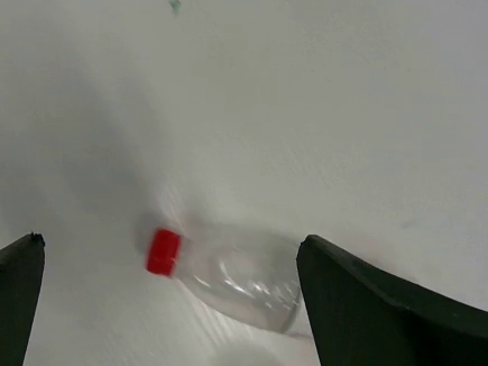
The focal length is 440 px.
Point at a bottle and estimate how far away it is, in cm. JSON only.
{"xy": [239, 268], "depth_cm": 34.5}
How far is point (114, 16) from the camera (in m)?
0.347
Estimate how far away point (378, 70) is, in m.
0.361
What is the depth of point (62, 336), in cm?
33.3
